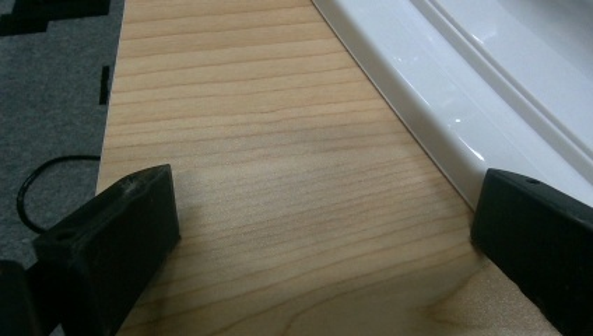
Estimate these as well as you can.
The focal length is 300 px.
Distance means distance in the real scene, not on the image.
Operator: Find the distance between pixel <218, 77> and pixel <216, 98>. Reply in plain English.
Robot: Close to 1.0 centimeters.
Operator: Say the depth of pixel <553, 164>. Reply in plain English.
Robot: Roughly 10.1 centimeters.
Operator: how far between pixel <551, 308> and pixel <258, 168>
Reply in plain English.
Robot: Just about 8.4 centimeters.
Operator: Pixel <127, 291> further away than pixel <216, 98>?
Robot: Nope.
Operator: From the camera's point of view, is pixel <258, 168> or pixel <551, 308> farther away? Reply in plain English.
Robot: Pixel <258, 168>, it's more distant.
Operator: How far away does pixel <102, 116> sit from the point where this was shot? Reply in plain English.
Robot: Depth: 83.0 centimeters.
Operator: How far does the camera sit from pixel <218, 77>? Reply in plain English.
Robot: I'd estimate 12.2 centimeters.
